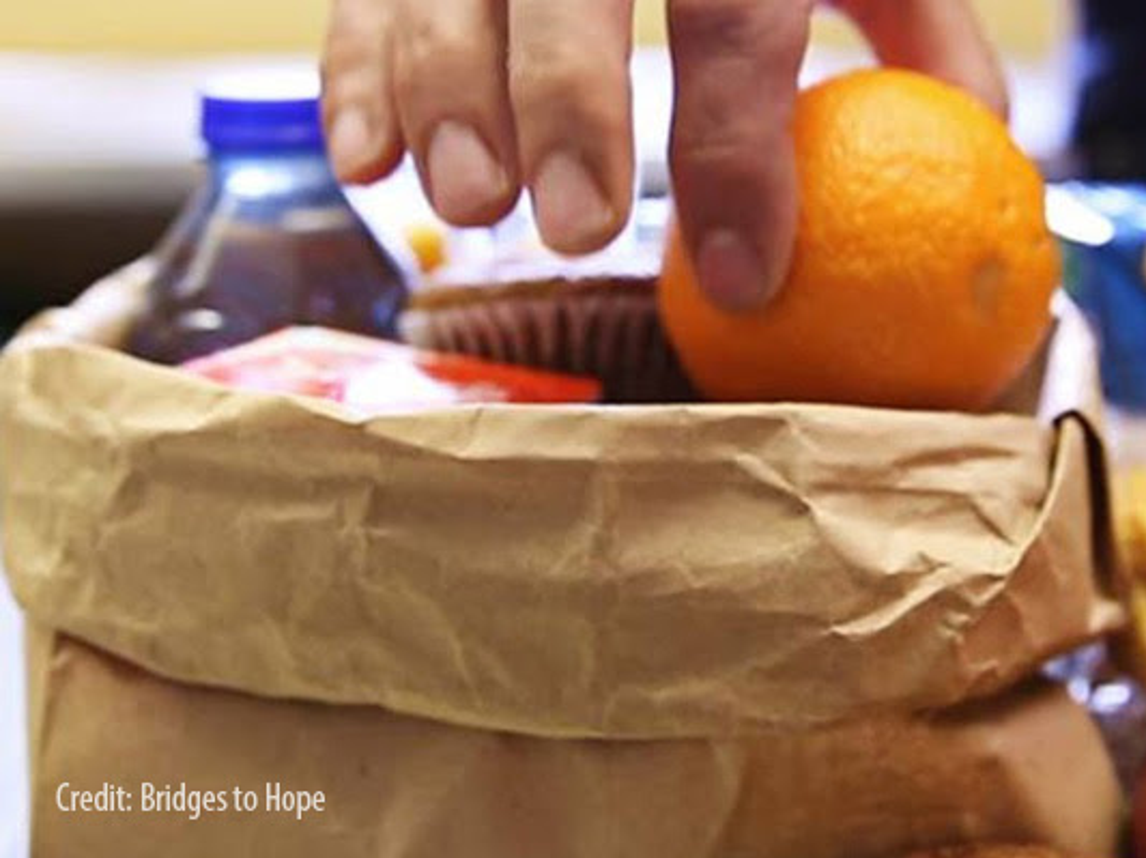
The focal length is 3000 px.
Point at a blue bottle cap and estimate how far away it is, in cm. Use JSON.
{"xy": [261, 112], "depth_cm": 71.8}
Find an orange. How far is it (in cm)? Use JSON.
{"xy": [889, 259], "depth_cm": 61.2}
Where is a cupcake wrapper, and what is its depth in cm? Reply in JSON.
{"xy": [560, 334], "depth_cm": 69.8}
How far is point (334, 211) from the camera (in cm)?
74.1
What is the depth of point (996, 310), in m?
0.63
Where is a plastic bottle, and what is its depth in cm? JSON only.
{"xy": [265, 233], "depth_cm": 73.3}
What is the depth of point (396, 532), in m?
0.57
